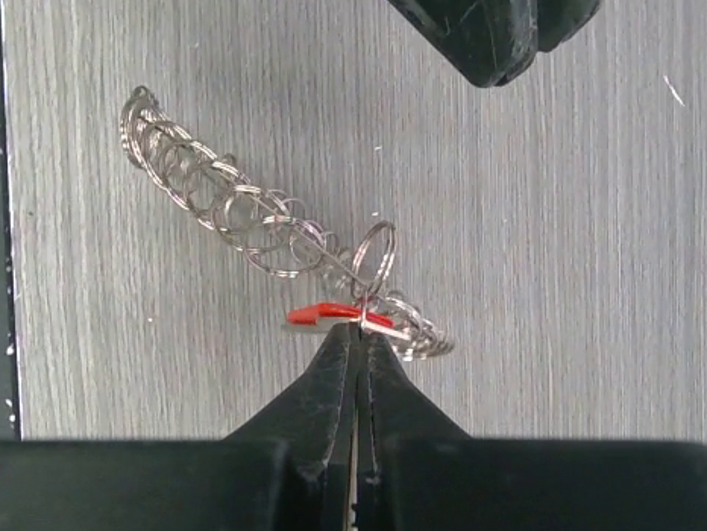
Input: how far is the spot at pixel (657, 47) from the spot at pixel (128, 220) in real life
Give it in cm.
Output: About 32.5 cm, straight-line.
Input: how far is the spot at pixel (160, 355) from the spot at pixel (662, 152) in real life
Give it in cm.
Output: About 31.8 cm, straight-line.
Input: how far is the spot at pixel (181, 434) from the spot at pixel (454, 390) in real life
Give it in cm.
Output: About 14.7 cm, straight-line.
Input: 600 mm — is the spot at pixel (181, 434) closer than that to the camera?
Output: yes
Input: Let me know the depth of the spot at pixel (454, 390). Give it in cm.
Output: Roughly 33.1 cm.
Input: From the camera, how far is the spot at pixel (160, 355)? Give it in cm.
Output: It's about 28.5 cm away.
